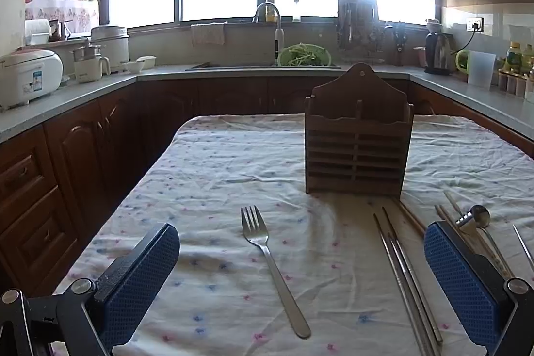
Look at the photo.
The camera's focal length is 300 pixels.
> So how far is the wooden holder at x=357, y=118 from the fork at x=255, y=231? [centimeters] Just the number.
19.5
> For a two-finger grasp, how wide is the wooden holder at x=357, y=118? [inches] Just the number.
5.7
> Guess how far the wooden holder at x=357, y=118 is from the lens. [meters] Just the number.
0.390
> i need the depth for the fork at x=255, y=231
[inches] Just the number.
13.5
